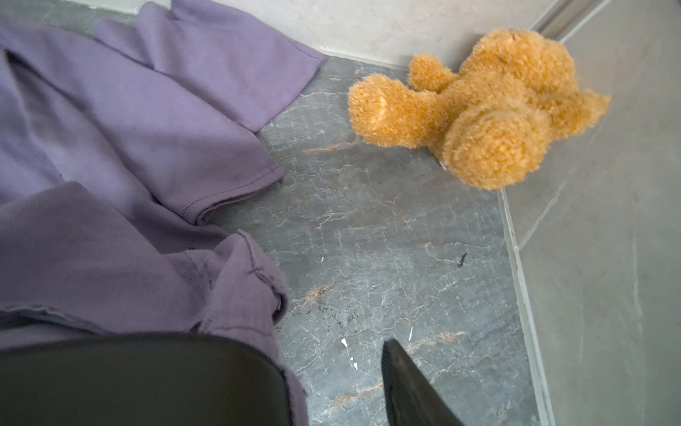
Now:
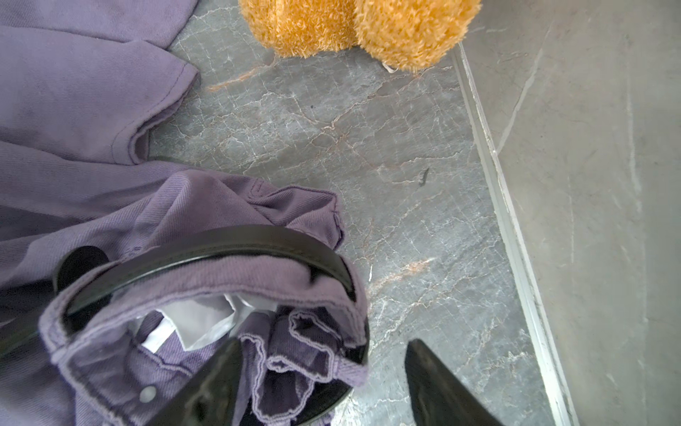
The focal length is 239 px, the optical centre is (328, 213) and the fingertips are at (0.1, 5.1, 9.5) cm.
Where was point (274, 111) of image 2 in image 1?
[350, 179]
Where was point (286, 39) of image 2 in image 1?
[379, 136]
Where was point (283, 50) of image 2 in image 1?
[371, 140]
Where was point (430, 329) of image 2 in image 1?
[455, 397]
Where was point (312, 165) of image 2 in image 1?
[374, 230]
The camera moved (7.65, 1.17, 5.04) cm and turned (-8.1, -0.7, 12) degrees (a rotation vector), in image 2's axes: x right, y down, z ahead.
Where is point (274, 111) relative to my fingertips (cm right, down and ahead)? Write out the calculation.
Match in image 1: (350, 179)
Lens distortion: small
With the camera's turn undone = (350, 179) rotated by (8.1, 0.7, -12) degrees = (342, 139)
Disparity in x = 342 - 274 = 68 px
Pixels from centre = 342 - 328 = 14 px
Depth = (focal length * move right - pixels from centre * move ahead) / disparity = (239 * 7.65 - 14 * 5.04) / 68 = (1828.35 - 70.56) / 68 = 1757.79 / 68 = 25.8 cm
Right of the camera ~ -5.8 cm
Down from the camera ~ -10.3 cm
Offset = (right, down, depth) - fingertips = (-5.8, -10.3, 25.8) - (0.1, 5.1, 9.5) = (-5.9, -15.4, 16.3) cm
Is that point where the fingertips would close? no
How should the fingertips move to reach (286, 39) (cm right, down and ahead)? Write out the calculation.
Match in image 1: (379, 136)
Lens distortion: small
With the camera's turn undone = (379, 136) rotated by (8.1, 0.7, -12) degrees = (363, 87)
Disparity in x = 363 - 286 = 77 px
Pixels from centre = 363 - 328 = 35 px
Depth = (focal length * move right - pixels from centre * move ahead) / disparity = (239 * 7.65 - 35 * 5.04) / 77 = (1828.35 - 176.4) / 77 = 1651.95 / 77 = 21.5 cm
Right of the camera ~ -3.7 cm
Down from the camera ~ -14.7 cm
Offset = (right, down, depth) - fingertips = (-3.7, -14.7, 21.5) - (0.1, 5.1, 9.5) = (-3.8, -19.8, 12.0) cm
Is that point where the fingertips would close? no
